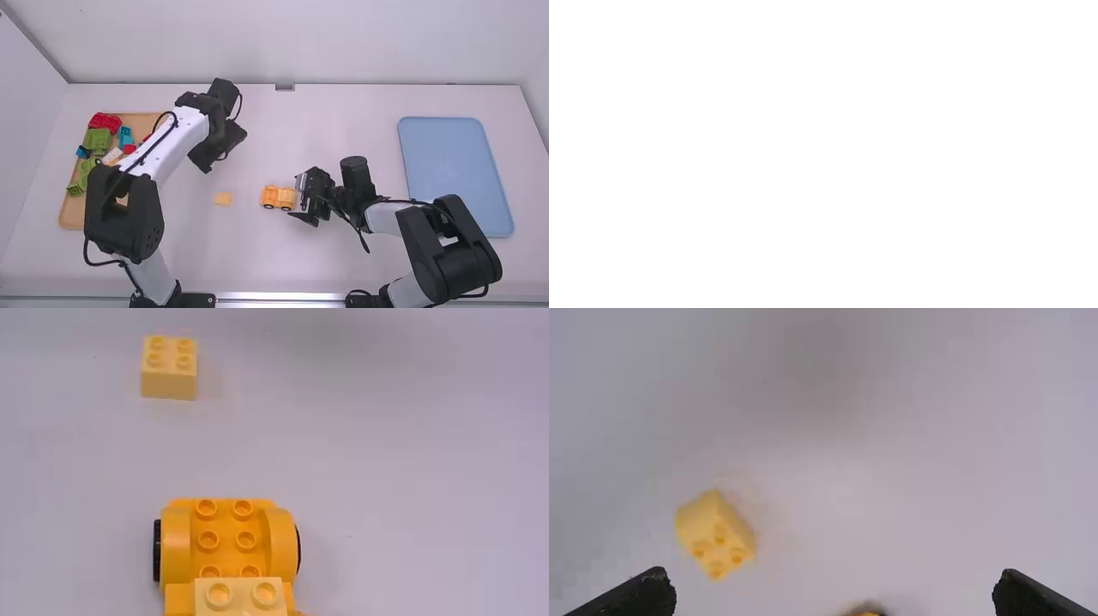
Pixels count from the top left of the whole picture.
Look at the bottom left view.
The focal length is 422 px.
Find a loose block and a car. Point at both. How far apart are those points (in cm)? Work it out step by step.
Loose block: pixel (168, 369), depth ≈ 24.2 cm
Car: pixel (227, 540), depth ≈ 18.0 cm
Offset across the image ≈ 9.9 cm
Depth offset = 24.2 − 18.0 = 6.2 cm
Distance = √(offset across the image² + depth offset²) = √(9.9² + 6.2²) = 11.7 cm
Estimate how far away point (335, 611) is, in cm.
19.0
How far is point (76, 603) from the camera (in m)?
0.176
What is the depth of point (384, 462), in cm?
24.8
